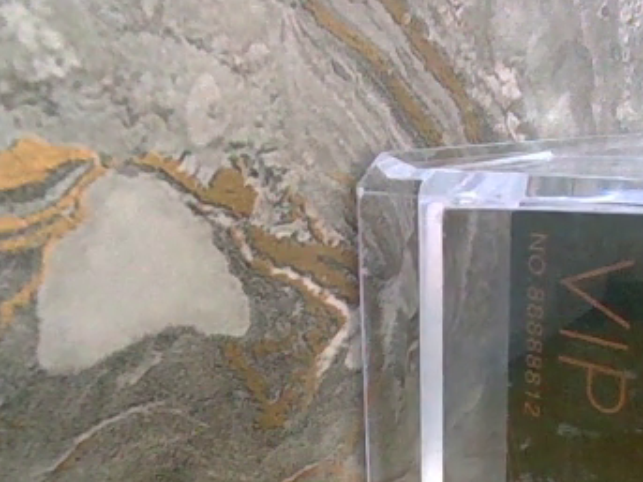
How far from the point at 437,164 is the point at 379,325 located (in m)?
0.021

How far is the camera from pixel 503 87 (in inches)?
4.00

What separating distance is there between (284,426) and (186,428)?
0.012m

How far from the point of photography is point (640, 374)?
0.076 meters

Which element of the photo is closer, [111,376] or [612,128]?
[111,376]

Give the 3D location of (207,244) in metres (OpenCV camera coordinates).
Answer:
(-0.011, 0.001, 0.076)

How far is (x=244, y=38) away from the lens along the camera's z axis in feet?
0.251

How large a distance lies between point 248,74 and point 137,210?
1.8 cm

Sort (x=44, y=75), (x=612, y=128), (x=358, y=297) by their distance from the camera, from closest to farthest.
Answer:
(x=44, y=75) → (x=358, y=297) → (x=612, y=128)

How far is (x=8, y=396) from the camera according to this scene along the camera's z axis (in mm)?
66

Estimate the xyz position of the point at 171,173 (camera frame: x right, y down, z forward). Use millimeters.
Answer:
(-14, -6, 73)

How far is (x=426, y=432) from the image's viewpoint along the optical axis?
92 millimetres

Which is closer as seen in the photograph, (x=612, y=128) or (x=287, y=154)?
(x=287, y=154)

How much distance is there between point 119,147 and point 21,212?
10 mm

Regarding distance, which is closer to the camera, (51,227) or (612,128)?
(51,227)

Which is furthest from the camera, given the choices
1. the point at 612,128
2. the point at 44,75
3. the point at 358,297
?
the point at 612,128

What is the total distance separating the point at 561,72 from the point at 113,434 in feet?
0.264

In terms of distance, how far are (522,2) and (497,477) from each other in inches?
2.52

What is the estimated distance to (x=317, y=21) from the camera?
0.268 feet

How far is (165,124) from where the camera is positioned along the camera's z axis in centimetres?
7.2

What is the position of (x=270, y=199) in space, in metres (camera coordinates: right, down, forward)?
(-0.005, -0.004, 0.080)

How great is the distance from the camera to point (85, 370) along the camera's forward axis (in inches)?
2.74

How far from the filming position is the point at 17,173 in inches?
2.55
